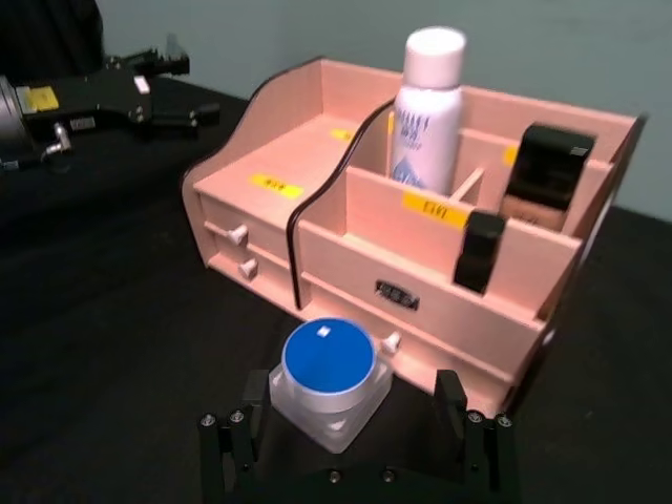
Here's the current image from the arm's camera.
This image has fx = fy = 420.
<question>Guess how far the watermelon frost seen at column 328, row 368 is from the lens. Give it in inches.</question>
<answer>9.0 in.</answer>
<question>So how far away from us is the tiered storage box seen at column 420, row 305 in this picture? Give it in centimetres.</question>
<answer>24.5 cm.</answer>
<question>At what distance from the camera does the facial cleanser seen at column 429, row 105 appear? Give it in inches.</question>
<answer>9.8 in.</answer>
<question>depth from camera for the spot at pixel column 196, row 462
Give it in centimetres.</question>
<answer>24.7 cm.</answer>
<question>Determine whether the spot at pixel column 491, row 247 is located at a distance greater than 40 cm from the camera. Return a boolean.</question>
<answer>False</answer>
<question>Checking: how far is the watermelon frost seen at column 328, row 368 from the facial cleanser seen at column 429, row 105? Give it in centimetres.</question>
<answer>16.7 cm.</answer>
